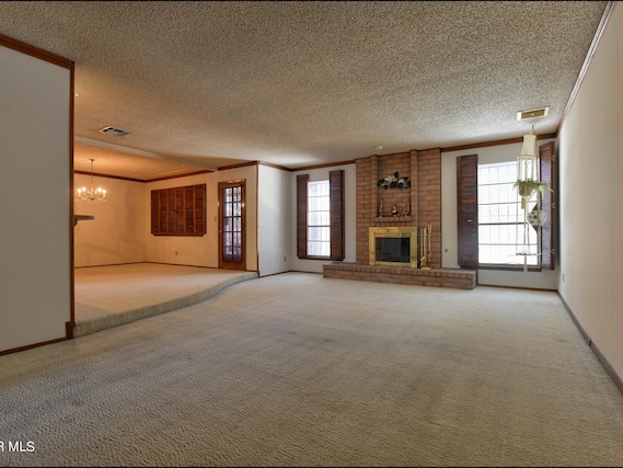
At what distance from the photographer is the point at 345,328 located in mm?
3290

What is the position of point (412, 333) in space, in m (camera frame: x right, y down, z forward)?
(0.95, 0.94, 3.11)

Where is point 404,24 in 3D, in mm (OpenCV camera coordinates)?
(671, -1508, 2370)

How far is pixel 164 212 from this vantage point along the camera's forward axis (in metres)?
8.99

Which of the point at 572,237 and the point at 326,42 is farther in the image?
the point at 572,237

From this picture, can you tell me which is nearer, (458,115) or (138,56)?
(138,56)

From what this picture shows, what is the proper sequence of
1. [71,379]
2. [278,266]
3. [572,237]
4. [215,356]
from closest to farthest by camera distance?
[71,379], [215,356], [572,237], [278,266]

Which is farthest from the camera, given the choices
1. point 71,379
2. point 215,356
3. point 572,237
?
point 572,237

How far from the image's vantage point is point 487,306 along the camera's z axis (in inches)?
165

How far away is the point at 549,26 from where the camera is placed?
2402 mm

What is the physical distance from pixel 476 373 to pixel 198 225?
7.28 m

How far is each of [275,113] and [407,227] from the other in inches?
134

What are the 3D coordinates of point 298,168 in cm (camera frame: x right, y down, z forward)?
(-31, -156, 779)

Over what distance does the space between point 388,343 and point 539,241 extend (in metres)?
3.73

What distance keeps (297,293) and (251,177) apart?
3133 mm

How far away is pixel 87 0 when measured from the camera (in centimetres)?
209

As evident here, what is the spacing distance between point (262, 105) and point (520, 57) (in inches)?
102

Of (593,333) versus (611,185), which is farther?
(593,333)

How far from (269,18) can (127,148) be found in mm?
4638

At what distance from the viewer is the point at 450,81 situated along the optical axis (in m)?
3.26

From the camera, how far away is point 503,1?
2144 mm

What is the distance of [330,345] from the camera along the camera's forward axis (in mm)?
2794

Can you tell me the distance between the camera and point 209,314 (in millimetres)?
3894
